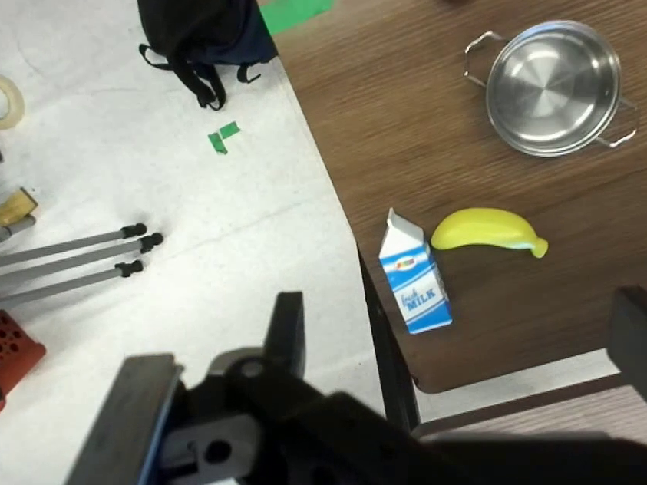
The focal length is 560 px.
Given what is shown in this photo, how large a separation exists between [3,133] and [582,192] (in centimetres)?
127.1

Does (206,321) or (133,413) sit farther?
(206,321)

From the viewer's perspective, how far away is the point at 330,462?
0.09 metres

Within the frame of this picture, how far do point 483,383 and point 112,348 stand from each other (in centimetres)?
110.8

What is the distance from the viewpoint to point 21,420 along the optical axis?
1.58m

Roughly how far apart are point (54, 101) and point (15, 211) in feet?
0.91

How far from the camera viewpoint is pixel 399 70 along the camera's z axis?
46.6 centimetres

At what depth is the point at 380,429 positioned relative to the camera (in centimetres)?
8.9

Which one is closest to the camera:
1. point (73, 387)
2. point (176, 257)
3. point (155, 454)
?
point (155, 454)

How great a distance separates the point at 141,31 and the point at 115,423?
1.24 m

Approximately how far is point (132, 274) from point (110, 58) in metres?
0.49

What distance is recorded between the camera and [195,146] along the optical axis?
1267mm

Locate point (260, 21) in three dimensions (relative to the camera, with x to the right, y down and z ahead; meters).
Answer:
(-0.098, -0.349, 0.904)

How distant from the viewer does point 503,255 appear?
19.66 inches

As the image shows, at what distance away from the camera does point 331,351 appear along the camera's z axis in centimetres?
137.5

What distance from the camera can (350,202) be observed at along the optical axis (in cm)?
50.9

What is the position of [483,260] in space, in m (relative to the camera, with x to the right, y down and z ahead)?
(0.146, 0.016, 0.505)

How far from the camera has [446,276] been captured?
51.6 centimetres

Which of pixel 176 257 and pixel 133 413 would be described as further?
pixel 176 257

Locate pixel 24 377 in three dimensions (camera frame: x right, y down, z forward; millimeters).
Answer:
(-784, 355, 1529)

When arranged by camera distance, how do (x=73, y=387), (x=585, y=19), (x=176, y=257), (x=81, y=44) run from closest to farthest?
(x=585, y=19), (x=81, y=44), (x=176, y=257), (x=73, y=387)

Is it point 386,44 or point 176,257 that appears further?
point 176,257

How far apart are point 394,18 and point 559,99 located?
0.15 metres
